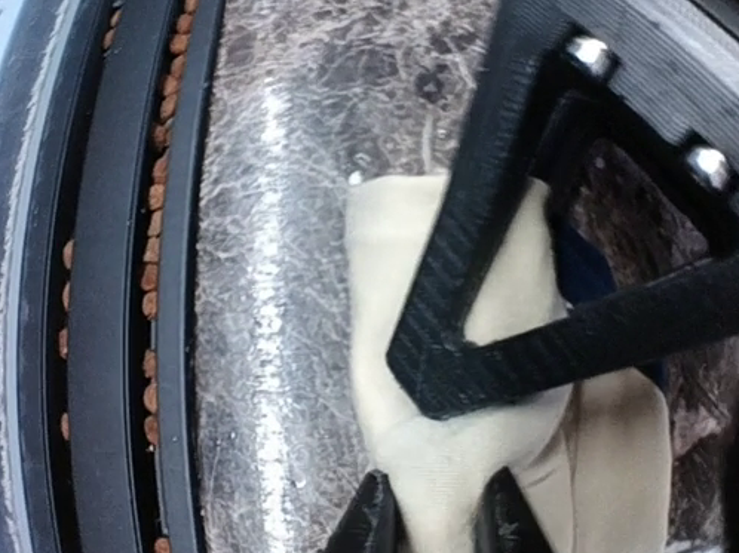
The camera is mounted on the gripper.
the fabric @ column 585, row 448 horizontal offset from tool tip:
Right 3.3 centimetres
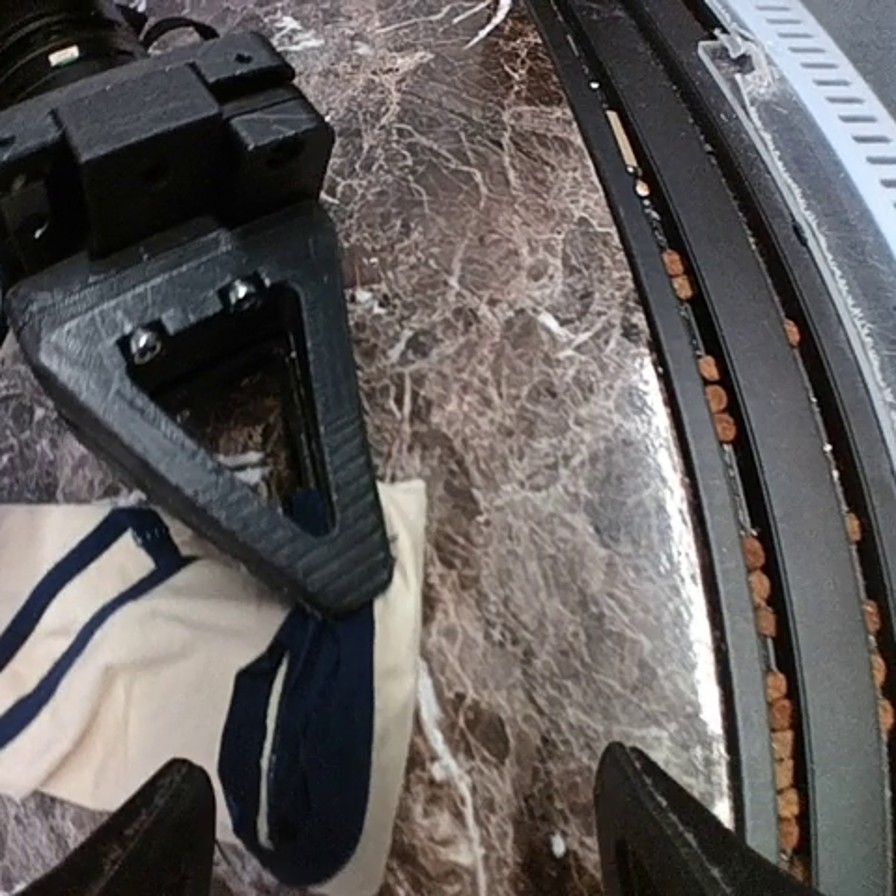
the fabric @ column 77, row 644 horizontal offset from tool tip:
Left 8.6 centimetres
